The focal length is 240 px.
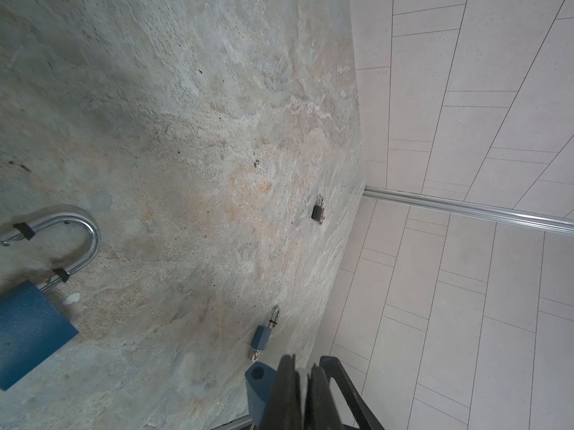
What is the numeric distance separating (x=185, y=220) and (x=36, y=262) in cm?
10.6

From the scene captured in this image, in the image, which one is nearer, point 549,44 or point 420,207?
point 549,44

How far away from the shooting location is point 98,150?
166 mm

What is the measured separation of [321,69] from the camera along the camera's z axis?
423 mm

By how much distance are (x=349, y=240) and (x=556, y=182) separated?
0.582m

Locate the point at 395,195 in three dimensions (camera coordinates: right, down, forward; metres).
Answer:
(0.420, -0.067, 0.924)

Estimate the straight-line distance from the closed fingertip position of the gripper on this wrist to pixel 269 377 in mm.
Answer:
33

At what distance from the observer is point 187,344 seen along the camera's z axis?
0.266 meters

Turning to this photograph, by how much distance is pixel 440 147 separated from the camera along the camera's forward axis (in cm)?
69.2

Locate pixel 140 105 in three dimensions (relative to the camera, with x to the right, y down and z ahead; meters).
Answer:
(-0.107, -0.074, 0.184)

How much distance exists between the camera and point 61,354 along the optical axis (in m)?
0.164

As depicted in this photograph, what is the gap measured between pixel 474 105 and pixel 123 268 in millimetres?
729

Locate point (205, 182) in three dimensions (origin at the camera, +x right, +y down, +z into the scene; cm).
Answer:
(-8.3, -3.0, 24.8)

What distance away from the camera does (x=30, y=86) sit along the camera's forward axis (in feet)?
0.443

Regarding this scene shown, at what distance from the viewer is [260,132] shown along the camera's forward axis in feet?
1.023

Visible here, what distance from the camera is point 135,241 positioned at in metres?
0.197

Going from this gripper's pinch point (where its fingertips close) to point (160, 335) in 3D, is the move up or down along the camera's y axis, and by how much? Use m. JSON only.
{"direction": "down", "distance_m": 0.055}

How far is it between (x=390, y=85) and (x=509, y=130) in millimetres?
297

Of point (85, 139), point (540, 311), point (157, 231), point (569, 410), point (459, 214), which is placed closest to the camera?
point (85, 139)

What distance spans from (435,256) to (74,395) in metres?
0.909

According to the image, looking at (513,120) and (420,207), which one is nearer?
(513,120)

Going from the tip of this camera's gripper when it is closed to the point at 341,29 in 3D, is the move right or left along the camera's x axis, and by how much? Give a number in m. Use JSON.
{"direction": "right", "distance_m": 0.100}

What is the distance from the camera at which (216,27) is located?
0.229 m

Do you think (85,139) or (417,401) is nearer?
(85,139)

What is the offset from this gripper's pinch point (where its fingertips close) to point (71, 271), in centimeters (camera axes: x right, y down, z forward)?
(-13.9, -2.3, 6.4)

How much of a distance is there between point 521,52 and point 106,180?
2.224ft

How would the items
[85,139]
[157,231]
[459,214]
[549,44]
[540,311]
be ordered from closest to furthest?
[85,139] < [157,231] < [549,44] < [540,311] < [459,214]
